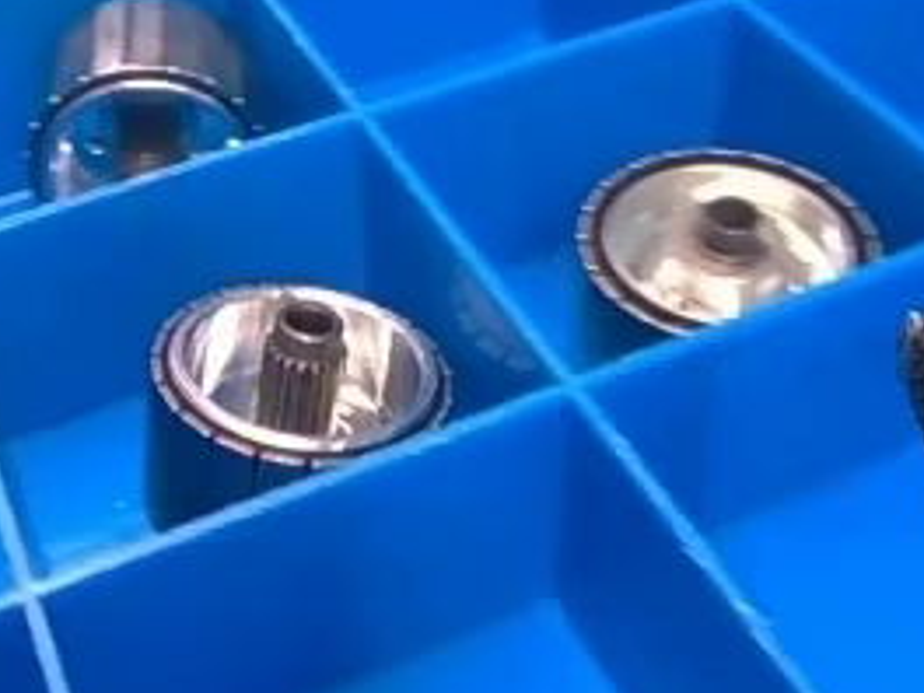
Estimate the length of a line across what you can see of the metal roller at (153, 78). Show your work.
Actual size ≈ 2.8 cm
Edge pixels: (43, 113), (240, 52)
Size in the image = √((240 - 43)² + (113 - 52)²) = 206 px
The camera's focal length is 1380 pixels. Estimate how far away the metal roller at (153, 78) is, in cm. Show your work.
Distance from the camera = focal length · actual size / size in the image = 1380 · 2.8 / 206 = 18.8 cm
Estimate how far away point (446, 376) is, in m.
0.158
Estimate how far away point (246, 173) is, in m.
0.168
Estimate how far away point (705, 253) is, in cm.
16.8
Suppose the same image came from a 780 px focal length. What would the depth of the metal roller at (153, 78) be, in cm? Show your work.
Distance from the camera = focal length · actual size / size in the image = 780 · 2.8 / 206 = 10.6 cm
